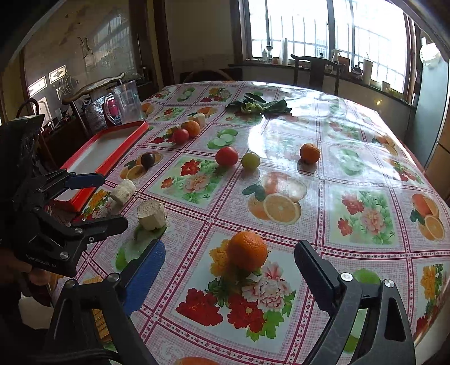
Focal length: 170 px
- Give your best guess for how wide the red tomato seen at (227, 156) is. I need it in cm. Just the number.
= 3.4
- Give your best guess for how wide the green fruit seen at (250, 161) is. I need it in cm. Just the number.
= 2.6
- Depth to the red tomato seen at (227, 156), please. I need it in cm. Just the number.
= 24.8
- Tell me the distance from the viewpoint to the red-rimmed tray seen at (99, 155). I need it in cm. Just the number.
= 35.2
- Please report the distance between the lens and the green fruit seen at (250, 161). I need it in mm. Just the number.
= 243
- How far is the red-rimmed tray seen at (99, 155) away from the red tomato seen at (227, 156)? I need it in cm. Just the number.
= 35.9
